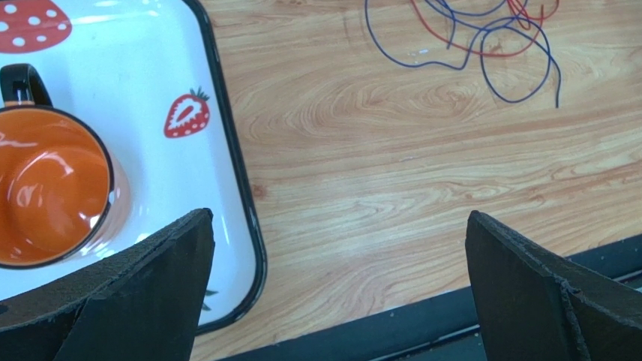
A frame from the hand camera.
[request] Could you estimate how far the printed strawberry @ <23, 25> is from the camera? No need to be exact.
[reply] about 14 inches
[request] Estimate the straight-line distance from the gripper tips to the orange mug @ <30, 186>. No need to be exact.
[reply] about 11 inches
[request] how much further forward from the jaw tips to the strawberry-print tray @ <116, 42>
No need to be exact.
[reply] about 9 inches
